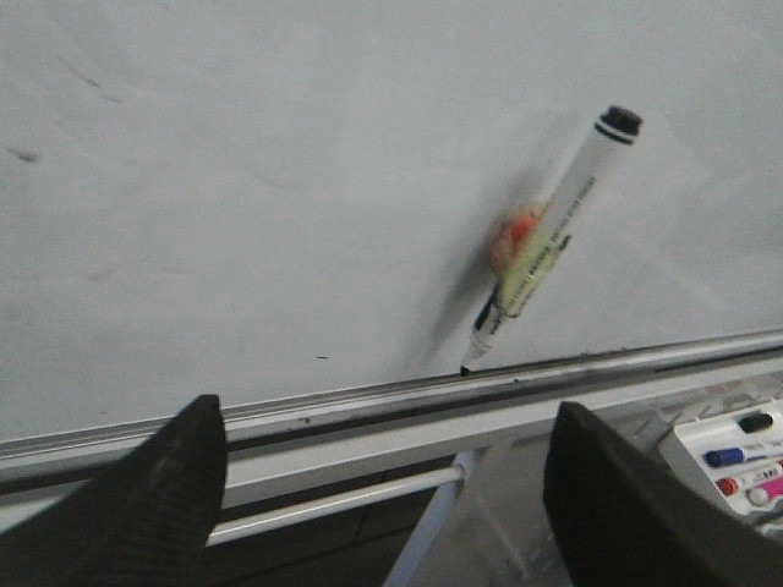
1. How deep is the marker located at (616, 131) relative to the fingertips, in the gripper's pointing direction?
12.0 cm
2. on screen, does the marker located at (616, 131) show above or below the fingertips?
Above
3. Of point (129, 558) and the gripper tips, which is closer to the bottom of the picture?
Point (129, 558)
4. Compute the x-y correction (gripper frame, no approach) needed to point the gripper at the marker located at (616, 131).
Right: 8.1 cm, up: 4.2 cm
